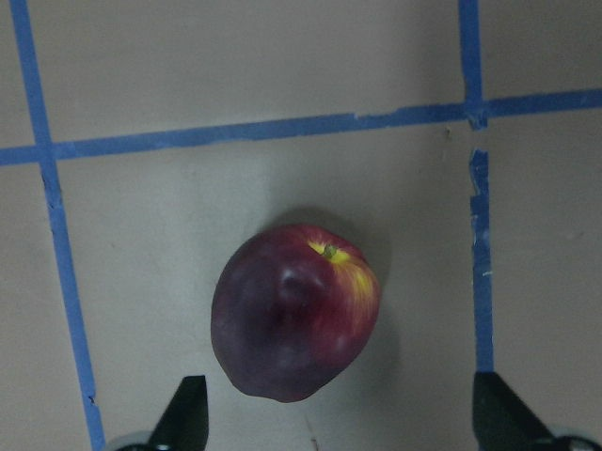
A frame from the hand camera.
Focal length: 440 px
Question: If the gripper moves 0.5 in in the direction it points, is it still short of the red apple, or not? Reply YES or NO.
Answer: YES.

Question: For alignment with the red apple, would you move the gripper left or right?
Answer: Going by the photo, left.

